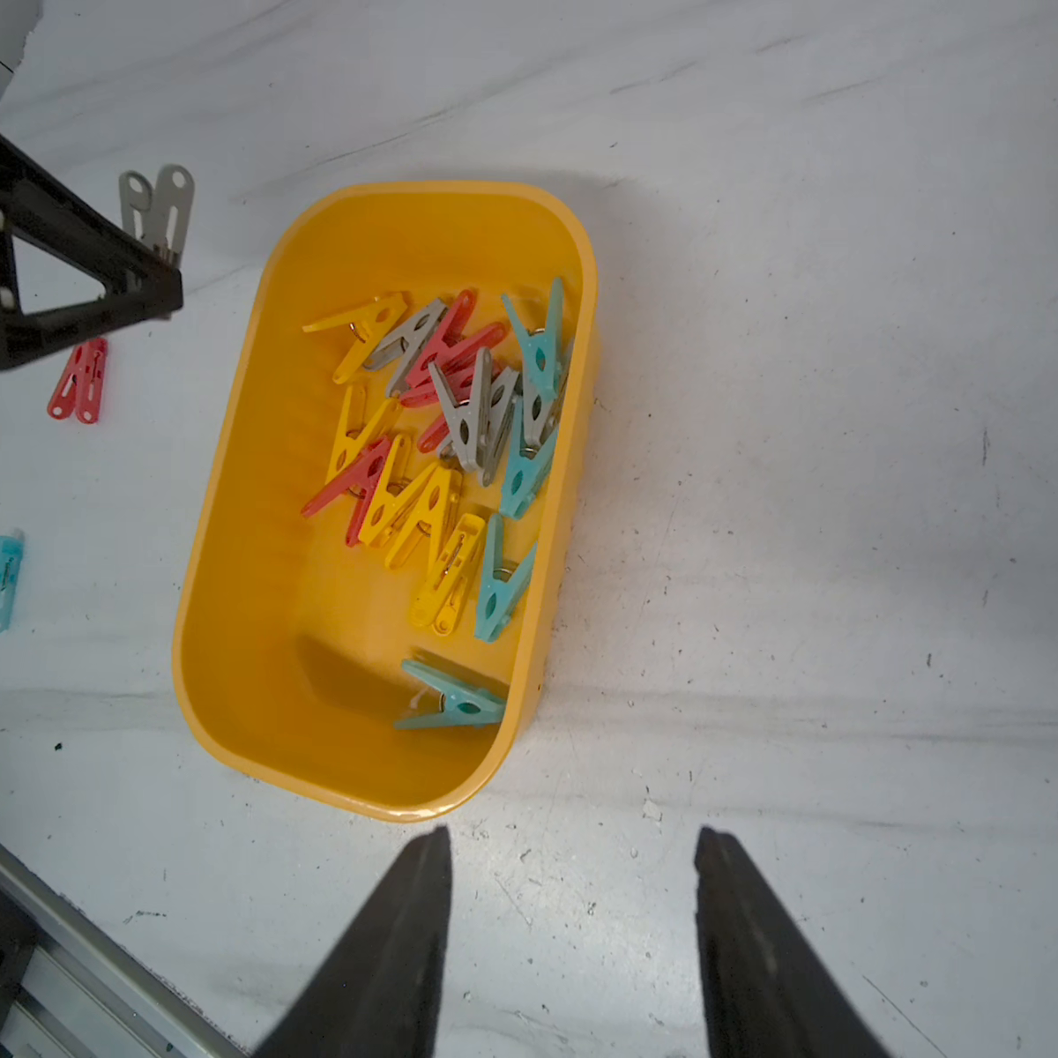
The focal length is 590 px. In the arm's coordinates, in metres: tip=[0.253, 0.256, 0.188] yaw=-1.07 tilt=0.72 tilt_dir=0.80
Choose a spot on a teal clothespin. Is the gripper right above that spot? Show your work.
Teal clothespin: at (473, 707)
Where the gripper would land: (675, 743)
Offset right in the image ~ -0.093 m
Offset up in the image ~ 0.012 m
Image right, in the arm's axes = (cos(yaw), sin(yaw)) = (cos(-1.07), sin(-1.07)) = (0.480, -0.877)
Image up, in the arm's axes = (-sin(yaw), cos(yaw)) = (0.877, 0.480)
Move = offset right * image right + offset up * image up = -0.093 * (0.480, -0.877) + 0.012 * (0.877, 0.480) = (-0.034, 0.087) m
New position = tip + move = (0.253, 0.256) + (-0.034, 0.087) = (0.219, 0.343) m
Distance to move = sqrt((-0.034)**2 + 0.087**2) = 0.093 m
Lined up (within 0.02 m)? 0.093 >= 0.02, so no
